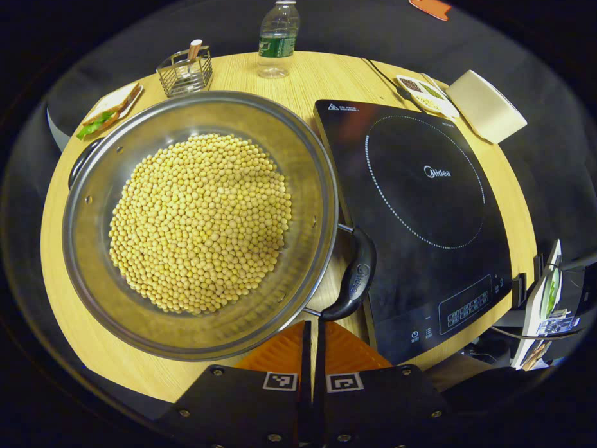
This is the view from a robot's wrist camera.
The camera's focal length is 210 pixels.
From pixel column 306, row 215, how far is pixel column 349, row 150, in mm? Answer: 85 mm
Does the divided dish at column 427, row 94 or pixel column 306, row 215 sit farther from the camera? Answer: the divided dish at column 427, row 94
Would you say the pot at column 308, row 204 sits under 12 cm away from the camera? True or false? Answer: false
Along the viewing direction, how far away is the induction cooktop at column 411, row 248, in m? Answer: 0.164 m
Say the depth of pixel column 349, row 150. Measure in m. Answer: 0.185 m
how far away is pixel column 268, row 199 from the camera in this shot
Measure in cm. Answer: 19.7 cm
